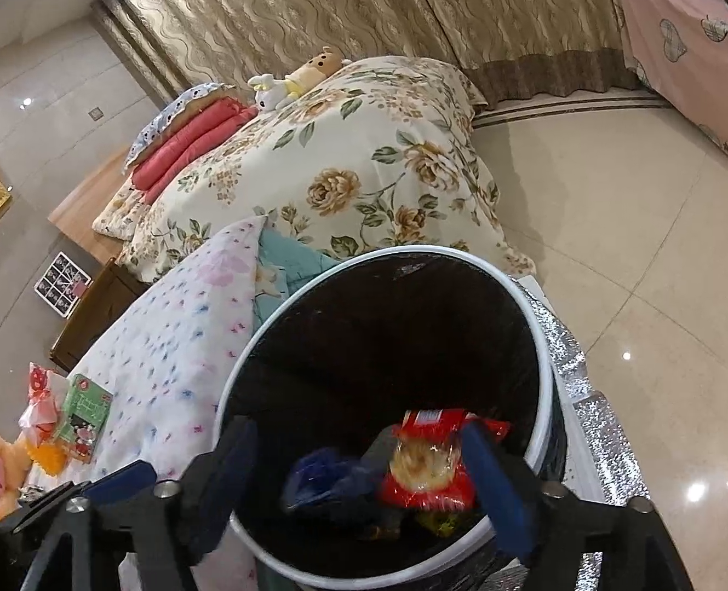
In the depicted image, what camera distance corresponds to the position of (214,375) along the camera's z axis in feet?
0.724

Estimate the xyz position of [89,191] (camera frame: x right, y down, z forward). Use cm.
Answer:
(-147.7, -62.1, 132.2)

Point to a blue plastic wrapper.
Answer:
(326, 477)

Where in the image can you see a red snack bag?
(430,471)

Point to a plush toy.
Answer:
(12, 457)

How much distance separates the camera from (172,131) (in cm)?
114.6

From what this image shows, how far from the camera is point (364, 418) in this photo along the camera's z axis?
0.957 feet

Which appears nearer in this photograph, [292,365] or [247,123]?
[292,365]

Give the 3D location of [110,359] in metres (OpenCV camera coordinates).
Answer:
(-0.332, 0.075, 0.345)

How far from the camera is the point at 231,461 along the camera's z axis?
0.275ft

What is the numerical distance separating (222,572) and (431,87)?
1094 mm

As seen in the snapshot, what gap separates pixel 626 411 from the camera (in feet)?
1.407

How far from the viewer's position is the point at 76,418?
229 millimetres

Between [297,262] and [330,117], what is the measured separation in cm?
47.6

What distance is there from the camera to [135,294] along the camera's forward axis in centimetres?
130.4

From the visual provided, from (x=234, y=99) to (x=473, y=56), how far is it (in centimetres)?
117.1

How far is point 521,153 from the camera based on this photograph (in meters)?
1.100

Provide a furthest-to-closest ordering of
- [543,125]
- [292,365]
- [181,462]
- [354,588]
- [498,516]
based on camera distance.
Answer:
[543,125], [292,365], [181,462], [354,588], [498,516]

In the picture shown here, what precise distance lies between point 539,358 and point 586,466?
0.854 ft

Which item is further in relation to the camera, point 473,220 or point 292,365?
point 473,220
